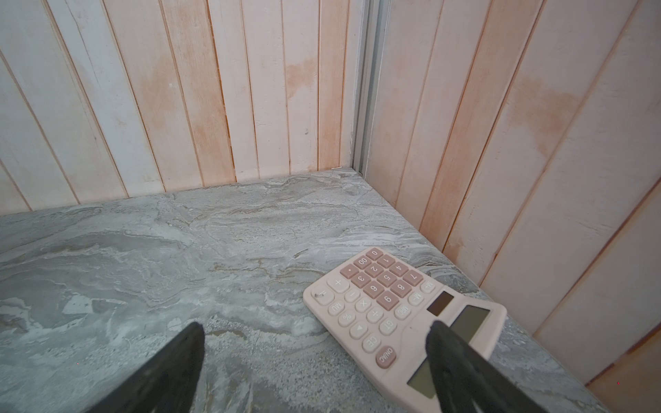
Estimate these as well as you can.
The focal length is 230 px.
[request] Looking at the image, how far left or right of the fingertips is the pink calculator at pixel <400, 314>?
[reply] 75 millimetres to the right
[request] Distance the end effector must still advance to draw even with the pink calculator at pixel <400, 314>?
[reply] 90 millimetres
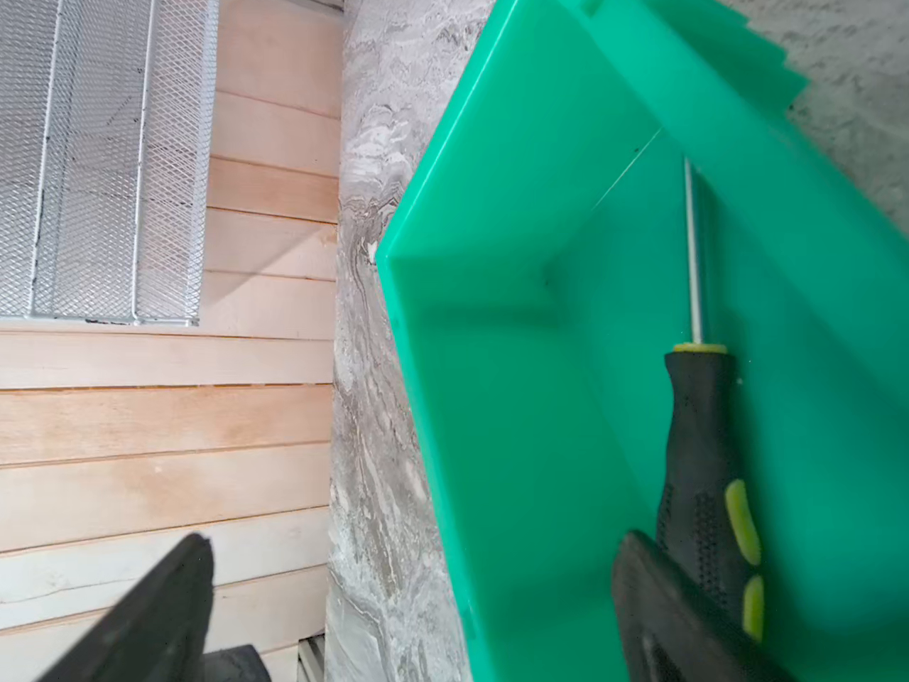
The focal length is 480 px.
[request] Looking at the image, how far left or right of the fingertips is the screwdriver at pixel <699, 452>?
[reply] 80 millimetres to the right
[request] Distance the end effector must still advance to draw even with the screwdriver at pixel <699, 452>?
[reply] 42 millimetres
